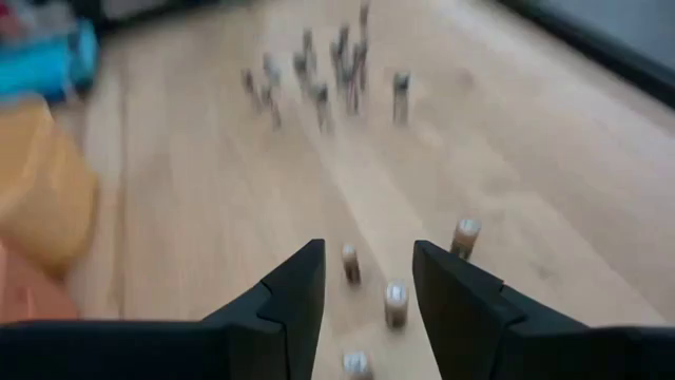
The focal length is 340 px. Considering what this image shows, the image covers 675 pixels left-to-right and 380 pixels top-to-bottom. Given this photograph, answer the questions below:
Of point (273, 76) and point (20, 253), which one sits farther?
point (273, 76)

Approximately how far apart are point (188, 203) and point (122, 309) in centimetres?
9.6

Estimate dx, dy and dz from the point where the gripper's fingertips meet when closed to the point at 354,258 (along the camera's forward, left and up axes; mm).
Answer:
(97, 2, -20)

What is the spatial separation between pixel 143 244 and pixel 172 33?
357mm

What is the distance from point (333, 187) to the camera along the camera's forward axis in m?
0.290

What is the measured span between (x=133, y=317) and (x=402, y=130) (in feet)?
0.865

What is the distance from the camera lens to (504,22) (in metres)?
0.404

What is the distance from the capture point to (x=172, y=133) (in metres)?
0.360

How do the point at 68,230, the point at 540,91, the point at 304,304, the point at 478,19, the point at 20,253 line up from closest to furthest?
the point at 304,304 < the point at 20,253 < the point at 68,230 < the point at 540,91 < the point at 478,19

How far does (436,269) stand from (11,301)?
0.224 metres

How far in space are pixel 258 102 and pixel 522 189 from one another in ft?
0.885

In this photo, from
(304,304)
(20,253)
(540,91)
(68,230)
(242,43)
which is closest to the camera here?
(304,304)

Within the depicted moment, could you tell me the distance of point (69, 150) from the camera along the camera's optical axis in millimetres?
288

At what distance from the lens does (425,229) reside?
0.256 meters

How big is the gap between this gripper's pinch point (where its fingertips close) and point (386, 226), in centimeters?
15.5

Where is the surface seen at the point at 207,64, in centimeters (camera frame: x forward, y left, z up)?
(43.1, 16.8, 16.2)

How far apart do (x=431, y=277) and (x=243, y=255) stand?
0.653 feet

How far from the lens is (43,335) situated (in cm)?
3.6

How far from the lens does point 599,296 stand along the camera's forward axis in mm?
213

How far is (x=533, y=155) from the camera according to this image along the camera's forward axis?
0.284m

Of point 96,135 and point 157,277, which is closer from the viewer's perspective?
point 157,277

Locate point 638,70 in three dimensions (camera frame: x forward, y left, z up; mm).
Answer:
(308, -269, 111)

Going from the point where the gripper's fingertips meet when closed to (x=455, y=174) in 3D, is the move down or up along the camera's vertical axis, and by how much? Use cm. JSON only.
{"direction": "up", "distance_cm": 3.4}

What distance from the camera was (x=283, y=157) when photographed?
12.51 inches

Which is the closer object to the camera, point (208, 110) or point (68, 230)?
point (68, 230)

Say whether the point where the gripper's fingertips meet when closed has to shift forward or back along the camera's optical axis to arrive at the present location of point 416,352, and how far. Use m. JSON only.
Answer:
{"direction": "forward", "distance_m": 0.097}

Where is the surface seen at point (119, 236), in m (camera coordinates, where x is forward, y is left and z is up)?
(0.288, 0.187, -0.037)
